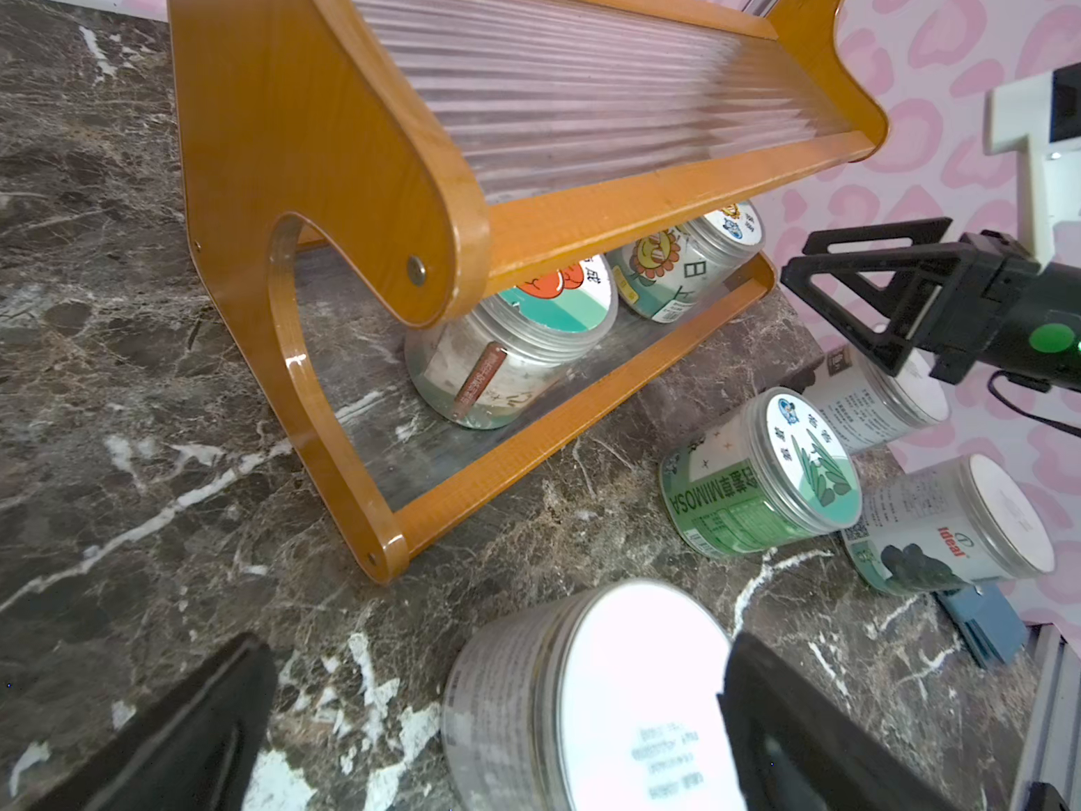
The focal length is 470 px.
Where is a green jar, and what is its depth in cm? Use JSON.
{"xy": [762, 478], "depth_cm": 26.6}
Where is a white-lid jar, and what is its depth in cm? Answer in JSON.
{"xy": [483, 362], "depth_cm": 21.7}
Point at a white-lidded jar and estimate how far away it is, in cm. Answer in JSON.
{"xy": [948, 530], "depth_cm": 34.3}
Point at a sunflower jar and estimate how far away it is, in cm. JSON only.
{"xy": [687, 258], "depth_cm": 33.9}
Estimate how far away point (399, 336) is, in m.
0.285
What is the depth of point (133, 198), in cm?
25.1
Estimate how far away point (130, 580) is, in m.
0.183
